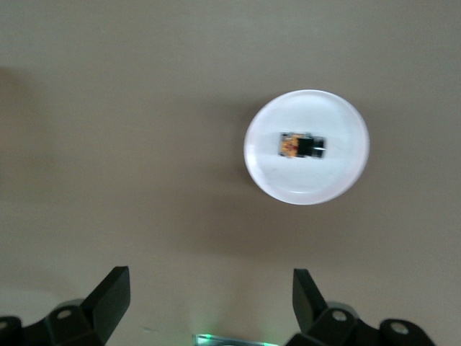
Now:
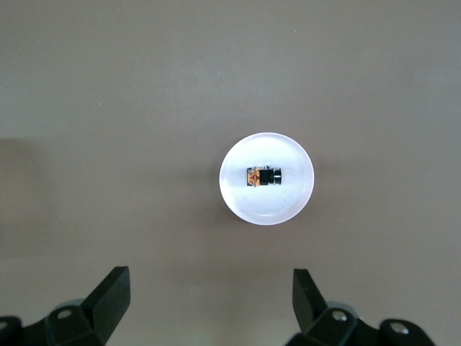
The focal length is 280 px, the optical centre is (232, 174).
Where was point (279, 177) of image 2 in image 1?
[321, 150]
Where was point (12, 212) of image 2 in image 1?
[9, 153]
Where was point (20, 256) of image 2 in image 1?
[21, 201]
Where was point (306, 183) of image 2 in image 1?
[353, 160]
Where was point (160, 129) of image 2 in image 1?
[177, 71]
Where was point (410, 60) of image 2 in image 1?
out of view
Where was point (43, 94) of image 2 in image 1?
[33, 11]
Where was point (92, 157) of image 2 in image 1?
[95, 99]
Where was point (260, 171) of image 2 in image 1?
[297, 140]
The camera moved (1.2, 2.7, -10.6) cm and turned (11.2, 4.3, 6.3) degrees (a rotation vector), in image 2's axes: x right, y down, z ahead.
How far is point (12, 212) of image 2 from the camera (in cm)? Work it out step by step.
Same point in image 1: (9, 153)
Lens distortion: small
With the camera's turn undone = (9, 153) rotated by (-11.2, -4.3, -6.3) degrees = (-29, 236)
Shift in x = -29 - 12 = -41 px
Pixels from centre = -29 - 232 = -261 px
Depth = (focal length * move right - pixels from centre * move ahead) / shift = (280 * 1.2 - (-261) * (-10.6)) / (-41) = (336 - 2766.6) / (-41) = -2430.6 / (-41) = 59.3 cm
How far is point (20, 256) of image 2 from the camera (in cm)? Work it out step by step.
Same point in image 1: (21, 201)
Lens distortion: small
With the camera's turn undone = (21, 201) rotated by (-11.2, -4.3, -6.3) degrees = (-18, 289)
Shift in x = -18 - 20 = -38 px
Pixels from centre = -18 - 232 = -250 px
Depth = (focal length * move right - pixels from centre * move ahead) / shift = (280 * 1.2 - (-250) * (-10.6)) / (-38) = (336 - 2650) / (-38) = -2314 / (-38) = 60.9 cm
